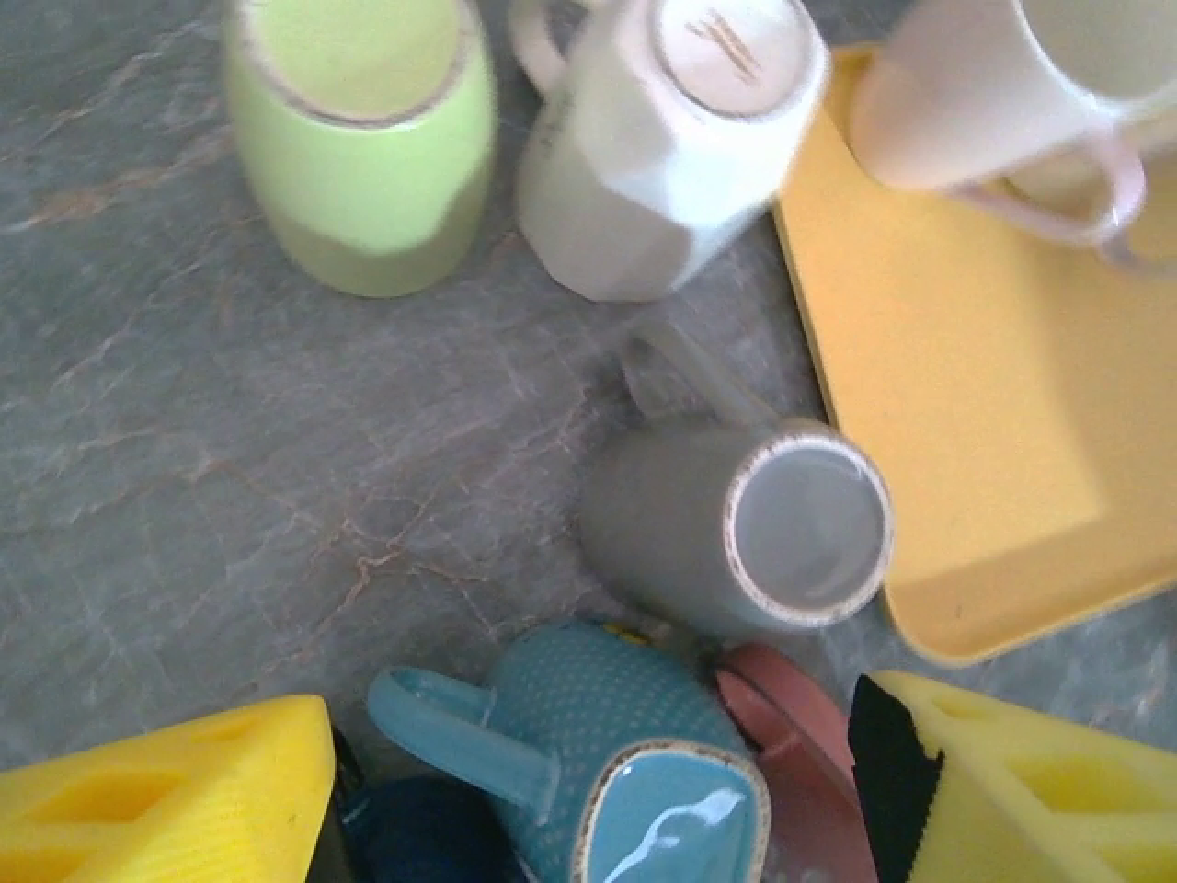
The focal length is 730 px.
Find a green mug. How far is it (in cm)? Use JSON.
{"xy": [359, 148], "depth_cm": 17.9}
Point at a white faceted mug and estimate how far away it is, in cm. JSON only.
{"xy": [662, 148], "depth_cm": 19.3}
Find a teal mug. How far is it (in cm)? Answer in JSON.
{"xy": [617, 762], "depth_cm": 17.7}
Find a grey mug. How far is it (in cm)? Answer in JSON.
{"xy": [736, 525], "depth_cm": 19.0}
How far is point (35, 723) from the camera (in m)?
0.237
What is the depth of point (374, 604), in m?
0.265
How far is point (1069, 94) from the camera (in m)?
0.226
